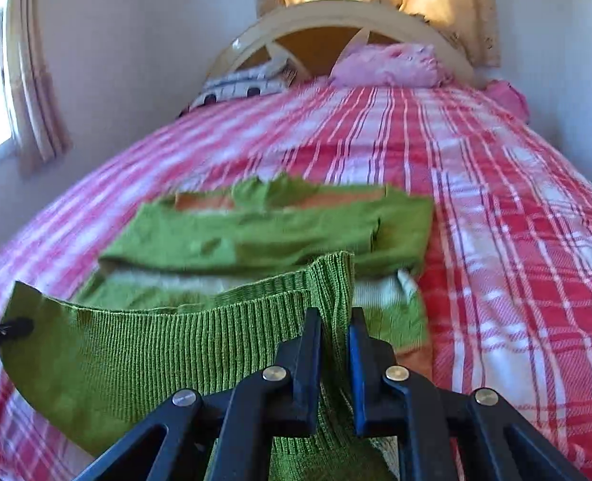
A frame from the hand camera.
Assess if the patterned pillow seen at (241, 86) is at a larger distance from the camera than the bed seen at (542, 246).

Yes.

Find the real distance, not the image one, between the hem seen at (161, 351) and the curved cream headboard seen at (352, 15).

182.3 cm.

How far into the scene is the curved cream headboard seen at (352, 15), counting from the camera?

129.9 cm.

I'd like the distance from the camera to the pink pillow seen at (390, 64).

111.1 cm.

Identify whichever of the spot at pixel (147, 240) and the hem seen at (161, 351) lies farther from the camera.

The spot at pixel (147, 240).

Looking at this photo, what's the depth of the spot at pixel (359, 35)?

136.5 cm.

